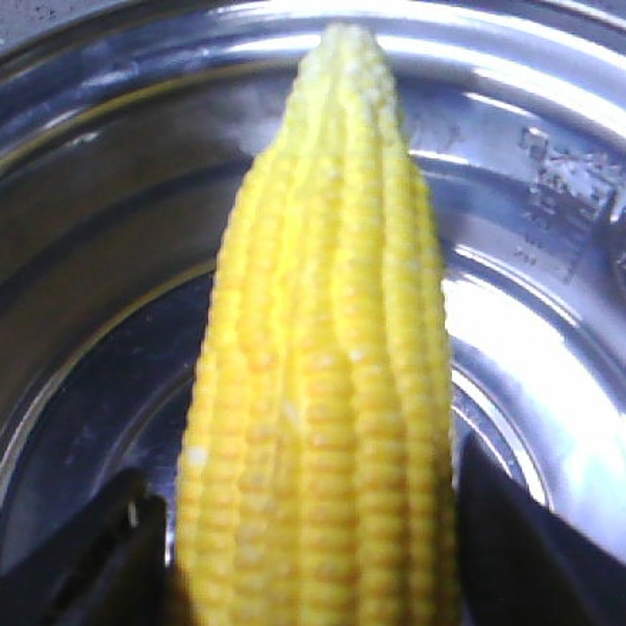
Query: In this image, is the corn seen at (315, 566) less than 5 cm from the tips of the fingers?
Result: Yes
